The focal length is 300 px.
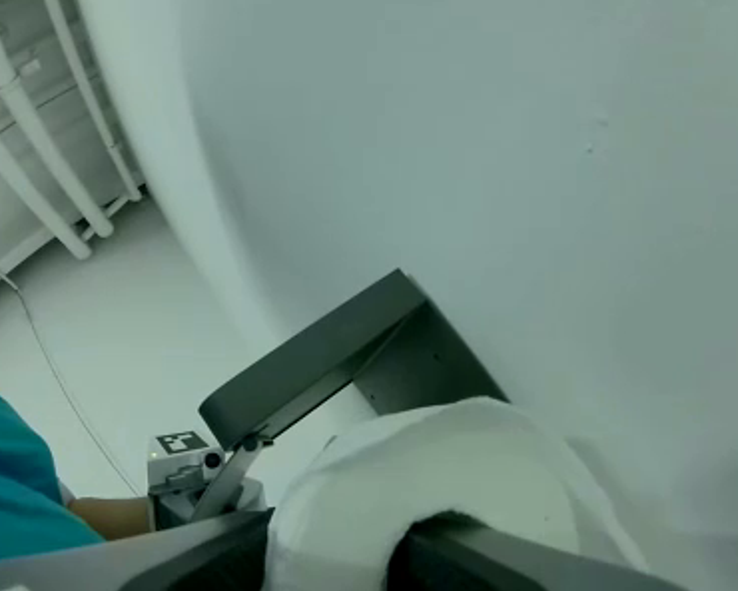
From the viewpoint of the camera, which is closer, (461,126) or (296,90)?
(461,126)

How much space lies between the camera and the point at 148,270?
1.32 meters

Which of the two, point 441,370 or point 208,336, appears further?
point 208,336

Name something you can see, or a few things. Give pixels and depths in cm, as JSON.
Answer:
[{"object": "new roll", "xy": [443, 458], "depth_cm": 7.3}]

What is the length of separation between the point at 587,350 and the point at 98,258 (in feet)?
6.37

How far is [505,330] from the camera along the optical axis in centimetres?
11.2

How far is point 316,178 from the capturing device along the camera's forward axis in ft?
0.55

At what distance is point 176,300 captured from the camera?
4.178ft

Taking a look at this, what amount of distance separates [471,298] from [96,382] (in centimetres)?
158.2

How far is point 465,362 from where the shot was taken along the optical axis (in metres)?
0.14

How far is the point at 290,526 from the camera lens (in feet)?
0.20

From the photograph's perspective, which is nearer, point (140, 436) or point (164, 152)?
point (164, 152)

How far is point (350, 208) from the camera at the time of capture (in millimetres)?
158

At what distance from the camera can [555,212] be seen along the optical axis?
0.08 metres

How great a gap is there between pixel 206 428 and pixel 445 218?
1.27 meters

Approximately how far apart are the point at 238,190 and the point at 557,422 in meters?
0.31

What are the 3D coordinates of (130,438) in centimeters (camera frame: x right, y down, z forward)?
(-99.8, 54.5, 94.6)

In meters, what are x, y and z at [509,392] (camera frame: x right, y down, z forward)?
(0.063, 0.041, 0.123)
